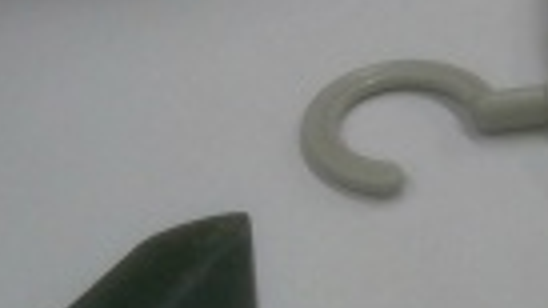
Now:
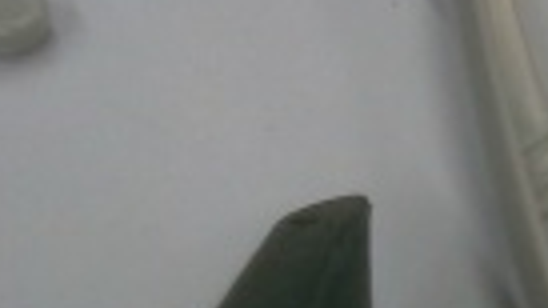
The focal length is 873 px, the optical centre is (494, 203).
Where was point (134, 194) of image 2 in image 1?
[457, 250]
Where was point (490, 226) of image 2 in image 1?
out of view
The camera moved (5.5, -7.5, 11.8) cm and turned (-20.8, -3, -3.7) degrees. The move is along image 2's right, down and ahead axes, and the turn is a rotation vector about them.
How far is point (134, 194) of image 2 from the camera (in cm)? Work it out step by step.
Match in image 1: (457, 250)
Lens distortion: small
Corrected for the turn = (457, 250) rotated by (20.8, 3, 3.7) degrees = (510, -77)
Parallax in x = 510 − 134 = 376 px
Pixels from centre = 510 − 494 = 16 px
Depth = (focal length × move right − pixels from centre × move ahead) / parallax = (873 × 5.5 − 16 × 11.8) / 376 = (4801.5 − 188.8) / 376 = 4612.7 / 376 = 12.3 cm
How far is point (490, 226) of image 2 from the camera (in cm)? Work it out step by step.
Match in image 1: out of view, so can't triangulate
Depth by eye ≈ 12.2 cm
